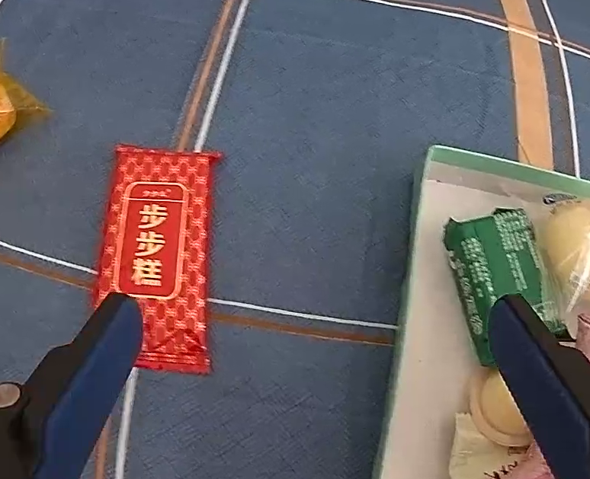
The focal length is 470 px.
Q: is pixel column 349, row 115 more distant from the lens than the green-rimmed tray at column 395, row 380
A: yes
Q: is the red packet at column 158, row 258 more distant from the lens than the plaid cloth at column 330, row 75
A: no
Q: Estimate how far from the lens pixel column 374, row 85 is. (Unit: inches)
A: I'd say 10.8 inches.
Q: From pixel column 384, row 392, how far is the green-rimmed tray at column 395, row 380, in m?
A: My estimate is 0.027 metres.
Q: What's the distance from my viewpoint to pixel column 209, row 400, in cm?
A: Around 21.0 centimetres.
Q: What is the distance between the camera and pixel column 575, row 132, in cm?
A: Estimated at 27.6 centimetres.
